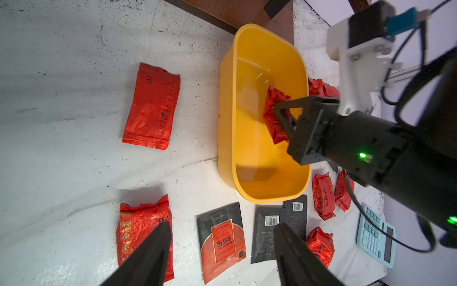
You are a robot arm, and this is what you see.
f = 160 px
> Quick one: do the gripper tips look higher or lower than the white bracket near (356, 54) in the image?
lower
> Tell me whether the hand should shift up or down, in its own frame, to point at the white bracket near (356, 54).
up
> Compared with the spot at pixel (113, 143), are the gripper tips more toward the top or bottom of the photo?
bottom
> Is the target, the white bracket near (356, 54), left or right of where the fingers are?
right
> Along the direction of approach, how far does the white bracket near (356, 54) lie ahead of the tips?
105 mm
